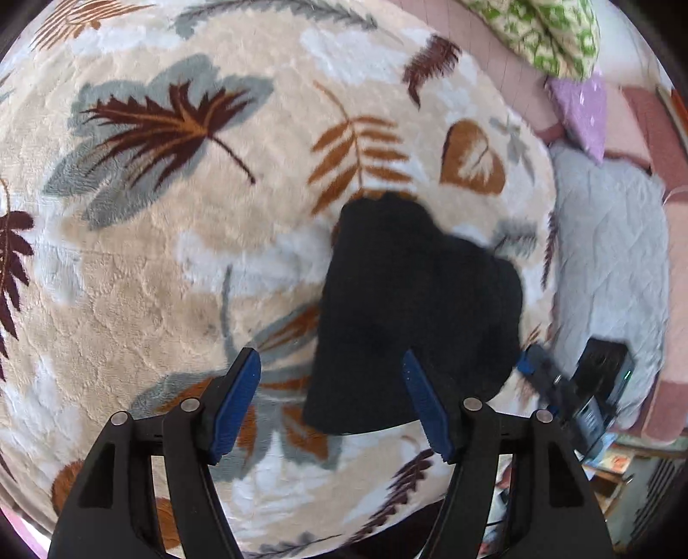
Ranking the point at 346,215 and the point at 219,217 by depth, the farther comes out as the point at 346,215.
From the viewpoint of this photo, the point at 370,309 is 15.6cm away.
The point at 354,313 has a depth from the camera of 15.5cm.
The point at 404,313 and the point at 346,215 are 7.5cm apart.
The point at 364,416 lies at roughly 15.2cm from the camera.
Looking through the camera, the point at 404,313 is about 16.1cm away.
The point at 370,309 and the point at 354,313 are 1.0cm apart.
